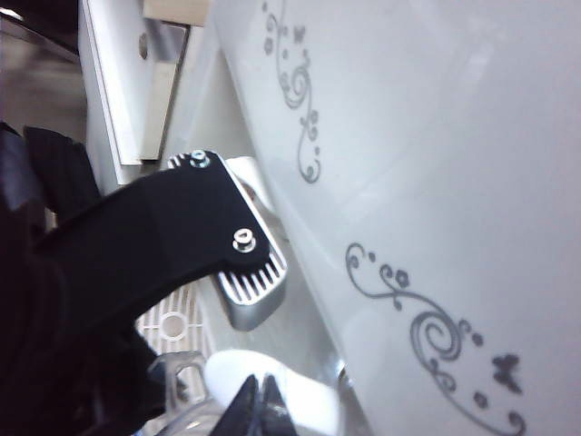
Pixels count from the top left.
Prompt: Check: the vertical switch at <295, 386> nearer than 0.06 m to camera?
Response: Nope

Prompt: Compare the depth of the surface at <412, 280> and the surface at <108, 60>; which is closer to the camera?
Response: surface at <412, 280>

Prompt: How far apart are the vertical switch at <295, 386> and the surface at <475, 119> in real space, point to point in meters? Leave out the unit.
Response: 0.09

